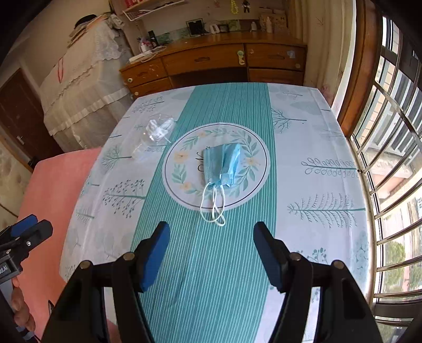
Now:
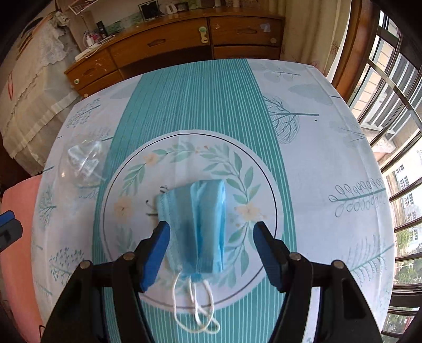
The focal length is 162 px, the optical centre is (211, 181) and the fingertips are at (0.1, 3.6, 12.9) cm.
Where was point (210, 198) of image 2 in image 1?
[232, 149]
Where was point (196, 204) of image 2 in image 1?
[225, 152]
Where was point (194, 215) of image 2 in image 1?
[223, 155]
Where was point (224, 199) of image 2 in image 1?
[239, 153]
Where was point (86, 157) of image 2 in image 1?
[162, 127]
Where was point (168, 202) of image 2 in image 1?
[210, 152]
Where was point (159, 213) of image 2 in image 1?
[204, 158]
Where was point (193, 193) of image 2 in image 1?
[224, 147]
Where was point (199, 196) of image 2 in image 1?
[226, 149]
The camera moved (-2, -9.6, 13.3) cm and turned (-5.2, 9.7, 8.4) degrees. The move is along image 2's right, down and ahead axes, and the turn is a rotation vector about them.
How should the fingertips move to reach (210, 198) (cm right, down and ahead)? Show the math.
Match in image 1: (232, 149)
Lens distortion: small
Corrected for the turn = (232, 149) rotated by (5.2, -9.7, -8.4) degrees = (199, 133)
Disparity in y = 133 - 198 = -65 px
Pixels from centre = 133 - 181 = -48 px
Depth = (focal length * move down - pixels from centre * move ahead) / disparity = (162 * (-9.6) - (-48) * 13.3) / (-65) = (-1555.2 - (-638.4)) / (-65) = -916.8 / (-65) = 14.1 cm
Right of the camera = (x - centre x) * depth / focal length = (210 - 211) * 14.1 / 162 = -0.1 cm
Down from the camera = (y - centre y) * depth / focal length = (198 - 181) * 14.1 / 162 = 1.5 cm
Offset = (right, down, depth) - fingertips = (-0.1, 1.5, 14.1) - (0.1, 3.6, 12.9) = (-0.2, -2.1, 1.2) cm
If I closed now, would that point be between the fingertips? no
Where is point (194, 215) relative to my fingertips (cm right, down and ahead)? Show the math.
Match in image 1: (223, 155)
Lens distortion: small
Corrected for the turn = (223, 155) rotated by (5.2, -9.7, -8.4) degrees = (190, 140)
Disparity in y = 140 - 215 = -75 px
Pixels from centre = 140 - 181 = -41 px
Depth = (focal length * move down - pixels from centre * move ahead) / disparity = (162 * (-9.6) - (-41) * 13.3) / (-75) = (-1555.2 - (-545.3)) / (-75) = -1009.9 / (-75) = 13.5 cm
Right of the camera = (x - centre x) * depth / focal length = (194 - 211) * 13.5 / 162 = -1.4 cm
Down from the camera = (y - centre y) * depth / focal length = (215 - 181) * 13.5 / 162 = 2.8 cm
Offset = (right, down, depth) - fingertips = (-1.4, 2.8, 13.5) - (0.1, 3.6, 12.9) = (-1.5, -0.8, 0.6) cm
If I closed now, would that point be between the fingertips? maybe
